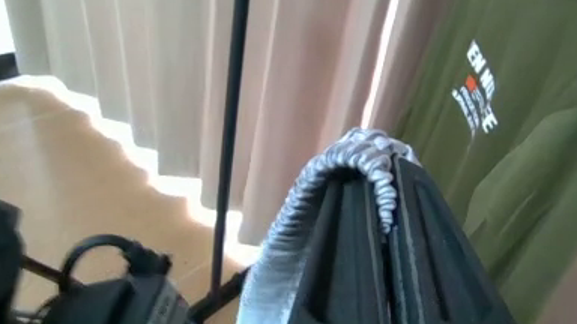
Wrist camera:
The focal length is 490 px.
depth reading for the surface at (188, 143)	123cm
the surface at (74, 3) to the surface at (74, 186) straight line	46cm
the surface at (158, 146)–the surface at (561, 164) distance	99cm
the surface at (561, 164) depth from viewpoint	37cm
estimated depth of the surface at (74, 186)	135cm
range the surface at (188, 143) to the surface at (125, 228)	27cm
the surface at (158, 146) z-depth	121cm
